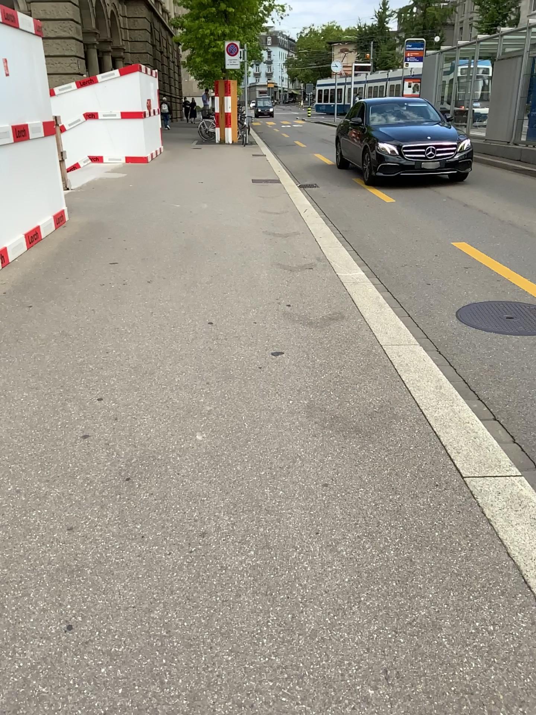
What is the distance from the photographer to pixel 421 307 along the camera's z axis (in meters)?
4.49

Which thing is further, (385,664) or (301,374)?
(301,374)

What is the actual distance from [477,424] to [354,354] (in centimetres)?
91

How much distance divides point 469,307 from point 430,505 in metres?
2.66

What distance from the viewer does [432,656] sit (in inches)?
63.1

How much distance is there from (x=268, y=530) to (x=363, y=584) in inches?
15.0

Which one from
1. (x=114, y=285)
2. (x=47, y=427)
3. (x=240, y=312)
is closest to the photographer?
(x=47, y=427)

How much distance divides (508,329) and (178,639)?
129 inches

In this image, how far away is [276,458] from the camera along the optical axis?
97.6 inches

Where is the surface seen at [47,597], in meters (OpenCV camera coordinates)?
(-0.66, 0.72, 1.76)

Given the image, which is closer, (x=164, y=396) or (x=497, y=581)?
(x=497, y=581)

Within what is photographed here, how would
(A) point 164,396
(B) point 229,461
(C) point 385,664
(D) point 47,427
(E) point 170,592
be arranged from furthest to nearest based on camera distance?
(A) point 164,396
(D) point 47,427
(B) point 229,461
(E) point 170,592
(C) point 385,664

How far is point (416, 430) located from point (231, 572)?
1.21m

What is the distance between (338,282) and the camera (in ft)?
15.9

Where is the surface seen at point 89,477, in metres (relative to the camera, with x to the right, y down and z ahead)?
(-0.70, 0.48, 2.31)

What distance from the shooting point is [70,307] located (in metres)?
4.15

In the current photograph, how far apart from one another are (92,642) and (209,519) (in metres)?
0.60

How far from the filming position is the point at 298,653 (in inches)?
63.0

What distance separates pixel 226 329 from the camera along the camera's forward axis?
3.83 m

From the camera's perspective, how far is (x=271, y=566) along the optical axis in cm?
190

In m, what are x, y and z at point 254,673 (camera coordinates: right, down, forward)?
(-0.04, 0.82, 1.54)

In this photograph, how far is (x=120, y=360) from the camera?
3340mm

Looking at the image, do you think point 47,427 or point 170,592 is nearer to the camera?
point 170,592
